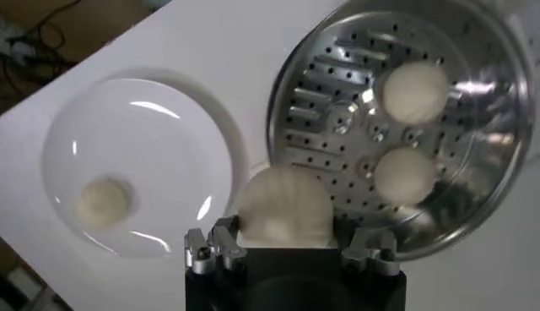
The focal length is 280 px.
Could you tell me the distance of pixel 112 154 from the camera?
0.480m

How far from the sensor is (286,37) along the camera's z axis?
1.548ft

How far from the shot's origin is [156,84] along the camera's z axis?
17.46 inches

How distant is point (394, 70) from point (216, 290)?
332 mm

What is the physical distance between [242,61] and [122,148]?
0.833 feet

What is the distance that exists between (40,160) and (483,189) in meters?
0.654

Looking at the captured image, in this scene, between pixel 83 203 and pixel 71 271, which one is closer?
pixel 83 203

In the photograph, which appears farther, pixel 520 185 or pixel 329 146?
pixel 520 185

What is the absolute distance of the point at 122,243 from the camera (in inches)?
19.89

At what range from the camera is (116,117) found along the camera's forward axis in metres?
0.466

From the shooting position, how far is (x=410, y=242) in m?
0.345

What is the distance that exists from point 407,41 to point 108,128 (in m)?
0.471

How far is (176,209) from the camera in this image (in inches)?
19.99

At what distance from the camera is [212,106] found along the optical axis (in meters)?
0.483

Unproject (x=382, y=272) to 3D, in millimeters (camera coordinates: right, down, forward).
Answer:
(59, 61, 149)

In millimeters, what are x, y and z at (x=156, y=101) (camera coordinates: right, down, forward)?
(-192, -93, 459)

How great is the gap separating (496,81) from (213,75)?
397 millimetres

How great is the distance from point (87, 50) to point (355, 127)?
3.806 ft

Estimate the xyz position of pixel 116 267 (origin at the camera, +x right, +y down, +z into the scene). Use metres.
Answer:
(-0.296, 0.205, 0.526)

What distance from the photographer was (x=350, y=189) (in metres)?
0.380

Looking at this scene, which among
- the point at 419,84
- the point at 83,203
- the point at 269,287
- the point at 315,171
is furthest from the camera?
the point at 83,203

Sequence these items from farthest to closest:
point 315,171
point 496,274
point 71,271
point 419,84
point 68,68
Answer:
point 68,68 → point 496,274 → point 71,271 → point 315,171 → point 419,84

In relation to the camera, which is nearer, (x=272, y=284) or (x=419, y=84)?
(x=272, y=284)
